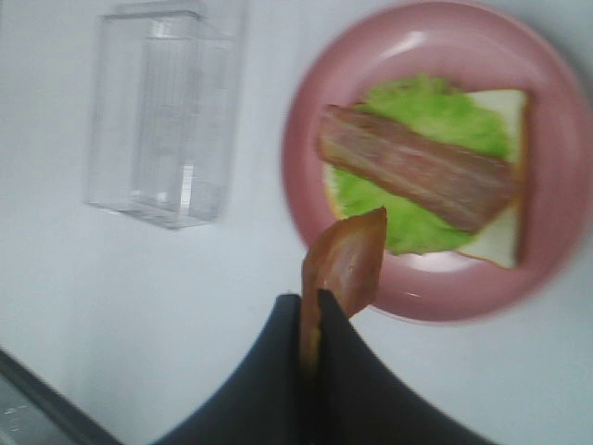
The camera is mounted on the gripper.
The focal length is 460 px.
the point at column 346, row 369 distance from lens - 3.2 inches
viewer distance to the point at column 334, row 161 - 12.9 inches
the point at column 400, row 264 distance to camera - 12.9 inches
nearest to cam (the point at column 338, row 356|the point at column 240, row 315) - the point at column 338, row 356
